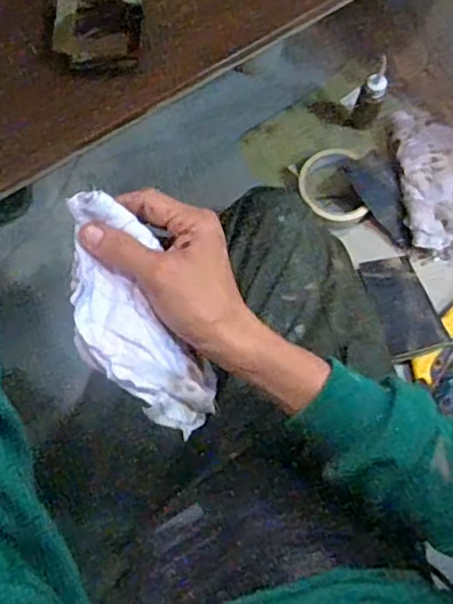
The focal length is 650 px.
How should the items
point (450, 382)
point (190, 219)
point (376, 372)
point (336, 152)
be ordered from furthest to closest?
point (336, 152), point (450, 382), point (376, 372), point (190, 219)

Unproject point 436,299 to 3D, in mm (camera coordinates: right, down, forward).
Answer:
(242, -5, 778)

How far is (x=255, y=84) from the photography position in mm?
844

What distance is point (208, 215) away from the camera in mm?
439

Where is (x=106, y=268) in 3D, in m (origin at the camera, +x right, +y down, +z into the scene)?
(-0.080, -0.023, 0.432)

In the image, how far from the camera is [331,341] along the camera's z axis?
63.2cm

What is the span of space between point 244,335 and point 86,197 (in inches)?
5.46

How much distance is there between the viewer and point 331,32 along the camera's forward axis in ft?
2.754

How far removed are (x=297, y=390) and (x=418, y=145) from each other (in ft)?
1.595

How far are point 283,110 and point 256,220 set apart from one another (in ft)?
0.834

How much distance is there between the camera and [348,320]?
642 mm

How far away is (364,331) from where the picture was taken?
0.638m

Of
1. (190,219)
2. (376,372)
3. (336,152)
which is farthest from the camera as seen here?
(336,152)

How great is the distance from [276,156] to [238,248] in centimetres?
23.7

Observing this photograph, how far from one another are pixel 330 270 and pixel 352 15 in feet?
1.216

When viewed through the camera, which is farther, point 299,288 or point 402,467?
point 299,288

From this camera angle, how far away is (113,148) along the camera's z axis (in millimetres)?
817

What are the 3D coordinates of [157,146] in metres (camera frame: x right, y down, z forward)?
(-0.090, -0.202, 0.835)

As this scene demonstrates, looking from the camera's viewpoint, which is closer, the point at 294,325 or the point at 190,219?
the point at 190,219

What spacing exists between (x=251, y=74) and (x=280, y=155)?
0.111m

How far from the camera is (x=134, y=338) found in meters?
0.430

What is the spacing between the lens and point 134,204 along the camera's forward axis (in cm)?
43.6

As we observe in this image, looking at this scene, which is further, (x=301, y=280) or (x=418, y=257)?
(x=418, y=257)
